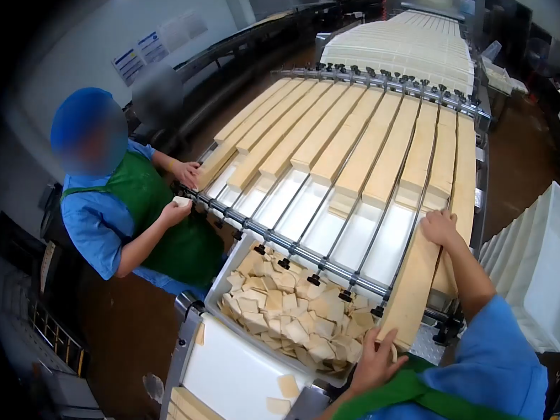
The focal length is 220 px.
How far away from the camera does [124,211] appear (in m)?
0.58

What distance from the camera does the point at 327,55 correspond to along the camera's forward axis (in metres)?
1.33

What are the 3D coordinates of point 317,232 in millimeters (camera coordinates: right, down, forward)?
(111, 67, 638)

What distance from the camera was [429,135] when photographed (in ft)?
2.04

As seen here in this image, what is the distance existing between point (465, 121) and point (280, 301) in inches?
41.69

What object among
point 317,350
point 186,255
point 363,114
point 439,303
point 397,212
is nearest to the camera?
point 439,303

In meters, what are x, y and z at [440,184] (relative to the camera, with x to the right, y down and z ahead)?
(0.481, -0.085, 0.527)

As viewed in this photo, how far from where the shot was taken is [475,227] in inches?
19.54

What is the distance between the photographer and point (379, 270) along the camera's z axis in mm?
523

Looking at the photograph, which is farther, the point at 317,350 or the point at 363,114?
the point at 363,114

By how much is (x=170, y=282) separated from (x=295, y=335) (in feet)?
2.00

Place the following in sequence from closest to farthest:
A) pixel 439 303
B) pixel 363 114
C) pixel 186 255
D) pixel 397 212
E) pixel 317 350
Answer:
pixel 439 303 → pixel 397 212 → pixel 317 350 → pixel 363 114 → pixel 186 255

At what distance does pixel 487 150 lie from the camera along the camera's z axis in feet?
1.79

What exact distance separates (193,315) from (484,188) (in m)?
1.12

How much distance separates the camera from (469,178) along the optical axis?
49.1cm

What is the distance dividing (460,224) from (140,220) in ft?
3.26

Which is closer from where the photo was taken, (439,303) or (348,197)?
(439,303)

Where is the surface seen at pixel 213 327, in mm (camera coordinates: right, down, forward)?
(-232, 382, 626)

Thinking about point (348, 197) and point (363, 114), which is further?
point (363, 114)

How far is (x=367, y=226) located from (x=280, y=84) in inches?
37.30

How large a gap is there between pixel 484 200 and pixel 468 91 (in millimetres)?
879

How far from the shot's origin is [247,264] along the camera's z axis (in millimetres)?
908

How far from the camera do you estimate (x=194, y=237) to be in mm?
921
